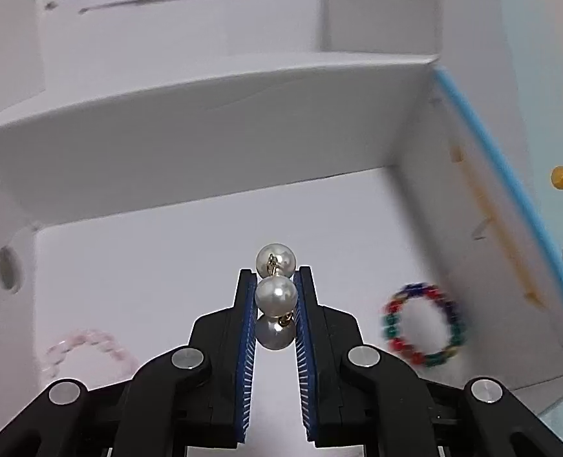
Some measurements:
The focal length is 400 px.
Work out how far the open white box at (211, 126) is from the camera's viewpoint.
25.2 centimetres.

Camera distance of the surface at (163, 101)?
22.3 centimetres.

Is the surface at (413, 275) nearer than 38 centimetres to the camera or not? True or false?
True.

